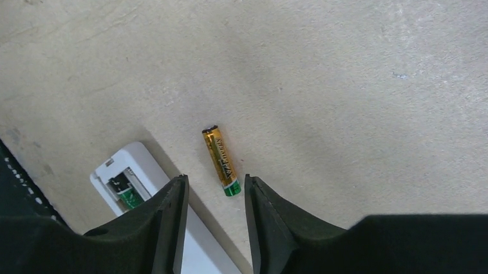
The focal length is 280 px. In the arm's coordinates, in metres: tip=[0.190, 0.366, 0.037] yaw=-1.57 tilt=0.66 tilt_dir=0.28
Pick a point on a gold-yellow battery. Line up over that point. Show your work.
Gold-yellow battery: at (221, 161)
Spot straight below the gripper: (222, 165)
Offset right in the picture ≈ -0.001 m
Offset up in the picture ≈ 0.002 m
Picture right, in the arm's axes = (cos(yaw), sin(yaw)) = (cos(-1.57), sin(-1.57)) = (0.001, -1.000)
Picture up, in the arm's axes = (-sin(yaw), cos(yaw)) = (1.000, 0.001)
Move = offset right · picture right + offset up · picture up = -0.001 · (0.001, -1.000) + 0.002 · (1.000, 0.001) = (0.002, 0.001) m
Target = tip + move = (0.190, 0.366) + (0.002, 0.001) = (0.192, 0.367) m
Length of the move = √(0.002² + 0.001²) = 0.002 m
Already lined up (within 0.02 m)? 0.002 < 0.02, so yes
